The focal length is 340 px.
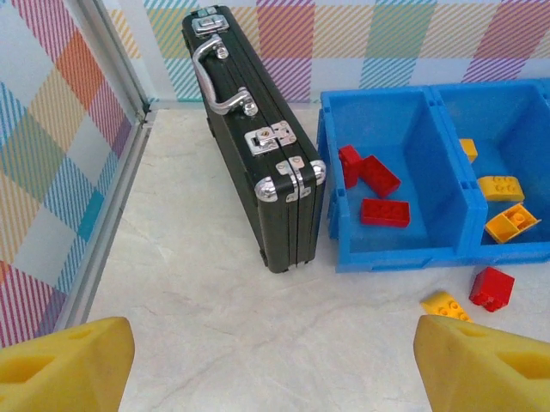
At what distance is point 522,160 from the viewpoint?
48.8cm

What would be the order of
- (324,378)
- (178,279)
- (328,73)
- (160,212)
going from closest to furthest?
(324,378) < (178,279) < (160,212) < (328,73)

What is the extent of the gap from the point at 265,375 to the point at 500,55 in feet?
1.98

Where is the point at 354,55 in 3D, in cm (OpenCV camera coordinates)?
(14.1, -25.4, 56.2)

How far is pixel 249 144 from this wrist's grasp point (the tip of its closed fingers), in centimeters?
22.4

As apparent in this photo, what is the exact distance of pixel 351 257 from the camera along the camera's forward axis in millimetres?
409

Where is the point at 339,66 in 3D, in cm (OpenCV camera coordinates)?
(12.1, -24.4, 58.1)

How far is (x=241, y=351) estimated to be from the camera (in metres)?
0.41

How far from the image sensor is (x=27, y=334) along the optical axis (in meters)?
0.43

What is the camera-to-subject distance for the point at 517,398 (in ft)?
0.18

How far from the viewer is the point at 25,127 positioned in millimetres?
411

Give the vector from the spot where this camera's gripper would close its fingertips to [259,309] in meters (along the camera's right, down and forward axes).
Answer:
(-0.014, 0.097, 0.343)

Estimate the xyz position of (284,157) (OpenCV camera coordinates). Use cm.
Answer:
(1.3, -4.3, 29.0)

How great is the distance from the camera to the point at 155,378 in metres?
0.40

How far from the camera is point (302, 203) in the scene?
304 mm

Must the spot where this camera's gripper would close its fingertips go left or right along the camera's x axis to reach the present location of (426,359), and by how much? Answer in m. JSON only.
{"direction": "right", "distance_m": 0.040}

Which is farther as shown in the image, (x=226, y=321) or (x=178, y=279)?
(x=178, y=279)

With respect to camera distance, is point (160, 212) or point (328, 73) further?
point (328, 73)

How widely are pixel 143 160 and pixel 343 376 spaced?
1.482 ft

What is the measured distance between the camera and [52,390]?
0.200 ft

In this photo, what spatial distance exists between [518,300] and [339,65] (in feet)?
1.45

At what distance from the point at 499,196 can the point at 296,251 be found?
0.32 metres

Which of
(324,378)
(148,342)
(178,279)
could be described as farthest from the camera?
(178,279)

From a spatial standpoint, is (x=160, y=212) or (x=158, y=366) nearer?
(x=158, y=366)

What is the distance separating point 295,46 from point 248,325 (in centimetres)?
44.2

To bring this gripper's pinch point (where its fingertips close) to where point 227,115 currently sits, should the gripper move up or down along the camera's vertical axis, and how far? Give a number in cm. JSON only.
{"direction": "up", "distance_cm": 12.4}

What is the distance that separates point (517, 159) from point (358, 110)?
24.9cm
